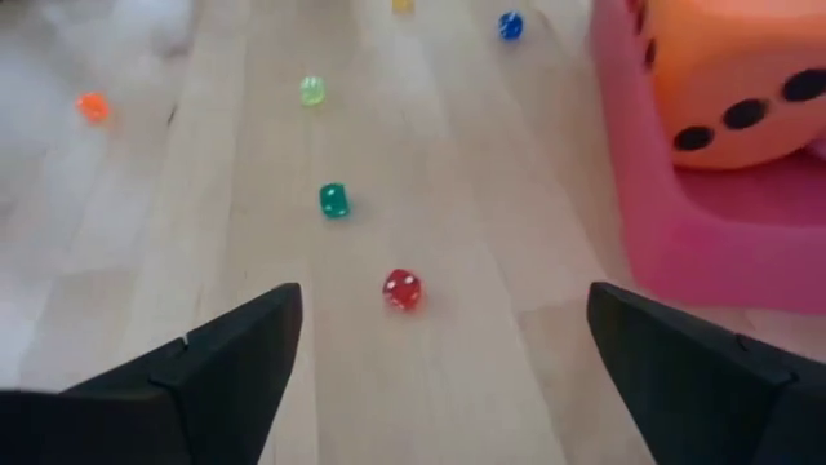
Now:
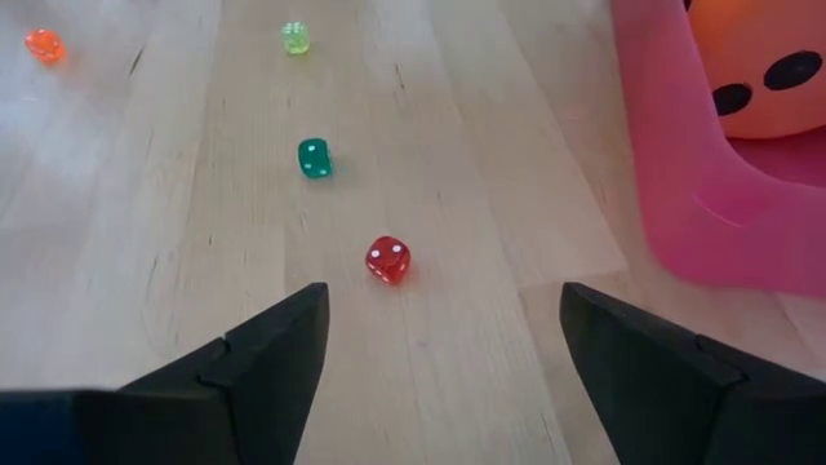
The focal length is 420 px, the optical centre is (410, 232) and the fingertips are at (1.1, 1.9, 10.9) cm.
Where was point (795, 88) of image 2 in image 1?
[752, 127]
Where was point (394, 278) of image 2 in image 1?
[408, 306]
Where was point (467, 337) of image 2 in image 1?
[474, 357]
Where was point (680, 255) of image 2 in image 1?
[657, 279]
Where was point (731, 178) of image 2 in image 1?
[681, 214]
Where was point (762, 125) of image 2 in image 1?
[725, 160]
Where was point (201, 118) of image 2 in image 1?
[232, 167]
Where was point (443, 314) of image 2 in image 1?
[452, 337]
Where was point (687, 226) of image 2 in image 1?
[658, 255]
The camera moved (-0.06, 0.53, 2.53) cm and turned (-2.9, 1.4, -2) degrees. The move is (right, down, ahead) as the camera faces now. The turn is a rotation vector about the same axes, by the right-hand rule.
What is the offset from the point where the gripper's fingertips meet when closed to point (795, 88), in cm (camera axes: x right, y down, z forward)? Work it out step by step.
Match in image 1: (752, 127)
Lens distortion: small
Without the rotation = (752, 127) rotated by (2.9, -1.4, 2) degrees = (743, 118)
Parallax in x = 743 − 795 = -52 px
Pixels from centre = 743 − 410 = 333 px
Depth = (focal length × move right − pixels from centre × move ahead) ÷ parallax = (420 × (-0.06) − 333 × 2.53) ÷ (-52) = (-25.2 − 842.49) ÷ (-52) = -867.69 ÷ (-52) = 16.7 cm
Right of the camera ≈ 15.5 cm
Down from the camera ≈ -5.8 cm
From the fingertips = (right, down, depth) − fingertips = (15.5, -5.8, 16.7) − (1.1, 1.9, 10.9) = (14.4, -7.7, 5.8) cm
If I closed now, would that point be between the fingertips? no
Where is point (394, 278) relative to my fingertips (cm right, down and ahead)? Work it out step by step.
Match in image 1: (408, 306)
Lens distortion: small
Without the rotation = (408, 306) rotated by (2.9, -1.4, 2) degrees = (396, 284)
Parallax in y = 284 − 278 = 6 px, too small to triangulate
Depth by eye ≈ 16.7 cm
Right of the camera = (x − centre x) × depth ÷ focal length = (394 − 410) × 16.7 ÷ 420 = -0.6 cm
Down from the camera = (y − centre y) × depth ÷ focal length = (278 − 232) × 16.7 ÷ 420 = 1.8 cm
From the fingertips = (right, down, depth) − fingertips = (-0.6, 1.8, 16.7) − (1.1, 1.9, 10.9) = (-1.7, -0.1, 5.8) cm
If I closed now, would that point be between the fingertips? no
